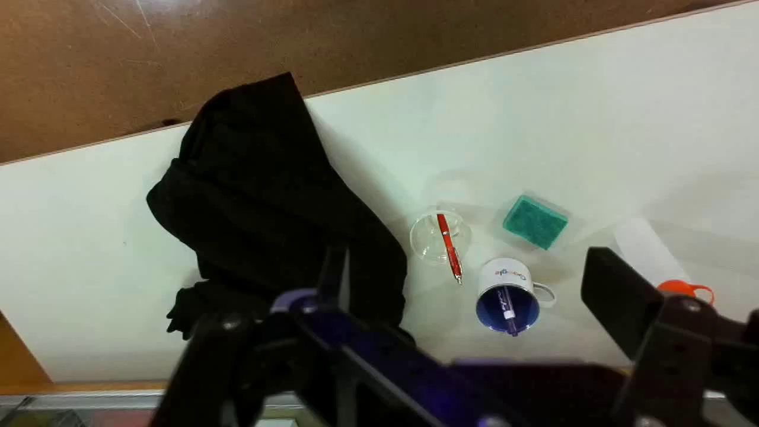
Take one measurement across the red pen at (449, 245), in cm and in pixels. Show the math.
Actual size ≈ 11.7 cm
Edges: (440, 213), (460, 283)
Size in the image = √((460 - 440)² + (283 - 213)²) = 73 px
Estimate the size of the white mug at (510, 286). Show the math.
Actual size ≈ 12.2 cm
Edges: (504, 332), (514, 259)
Size in the image = √((514 - 504)² + (332 - 259)²) = 74 px
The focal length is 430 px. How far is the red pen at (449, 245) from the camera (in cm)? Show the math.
Distance = focal length · actual size / size in the image = 430 · 11.7 / 73 = 68.9 cm
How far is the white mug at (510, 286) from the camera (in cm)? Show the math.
Distance = focal length · actual size / size in the image = 430 · 12.2 / 74 = 70.9 cm
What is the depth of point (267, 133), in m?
0.658
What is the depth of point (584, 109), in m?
0.610
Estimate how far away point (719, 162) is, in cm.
60.6
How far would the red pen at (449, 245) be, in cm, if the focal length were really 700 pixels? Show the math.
Distance = focal length · actual size / size in the image = 700 · 11.7 / 73 = 112.2 cm
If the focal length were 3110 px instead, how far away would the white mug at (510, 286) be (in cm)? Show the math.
Distance = focal length · actual size / size in the image = 3110 · 12.2 / 74 = 512.7 cm
